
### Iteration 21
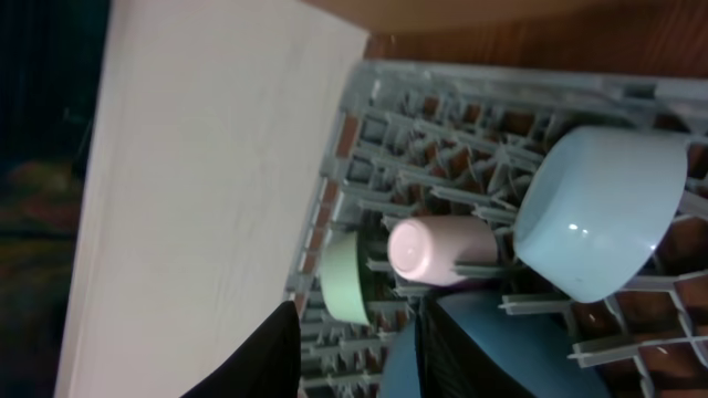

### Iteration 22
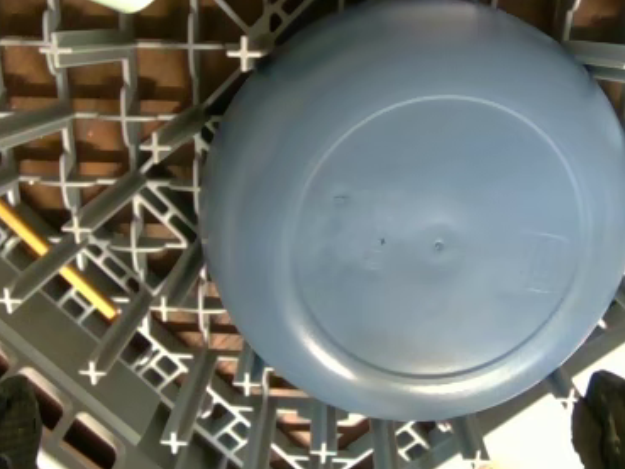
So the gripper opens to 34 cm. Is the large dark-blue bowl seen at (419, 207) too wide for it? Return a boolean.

False

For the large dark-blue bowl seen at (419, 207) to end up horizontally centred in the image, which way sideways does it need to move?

Left

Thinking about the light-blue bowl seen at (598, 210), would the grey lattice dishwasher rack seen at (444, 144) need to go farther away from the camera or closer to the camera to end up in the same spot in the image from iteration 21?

Closer

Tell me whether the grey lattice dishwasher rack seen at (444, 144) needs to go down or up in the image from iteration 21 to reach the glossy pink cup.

Down

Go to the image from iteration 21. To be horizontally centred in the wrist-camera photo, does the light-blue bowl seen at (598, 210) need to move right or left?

Left

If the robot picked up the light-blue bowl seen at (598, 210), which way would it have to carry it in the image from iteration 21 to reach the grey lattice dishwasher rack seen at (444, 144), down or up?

Up

